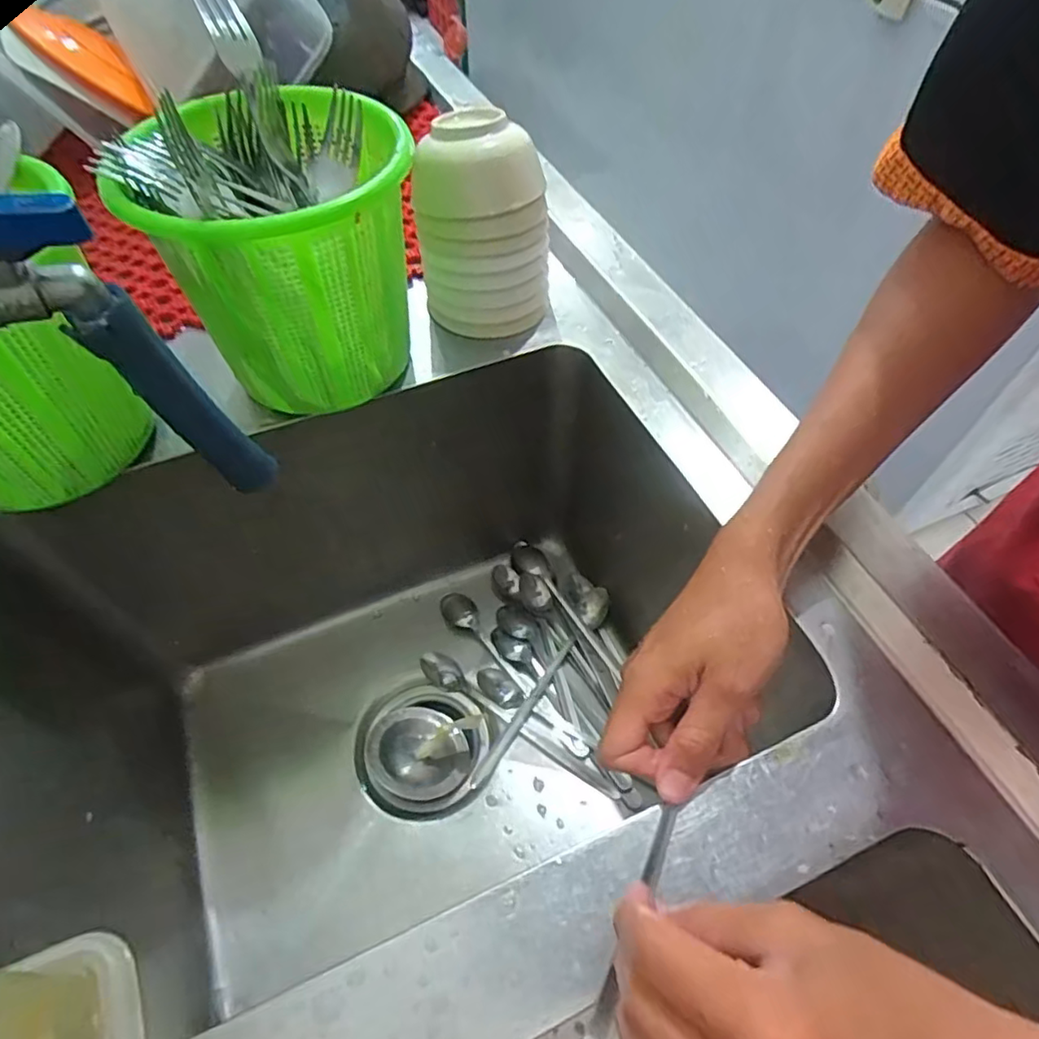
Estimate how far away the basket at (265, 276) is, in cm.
38.1
